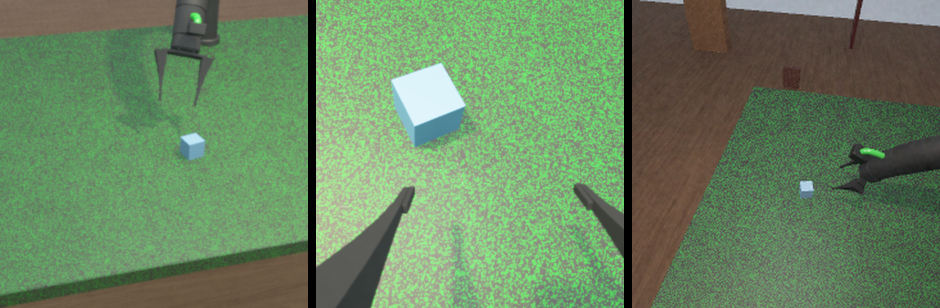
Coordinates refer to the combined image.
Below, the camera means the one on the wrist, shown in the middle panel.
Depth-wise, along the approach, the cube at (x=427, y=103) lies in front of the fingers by 2.9 in.
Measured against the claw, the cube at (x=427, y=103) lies left.
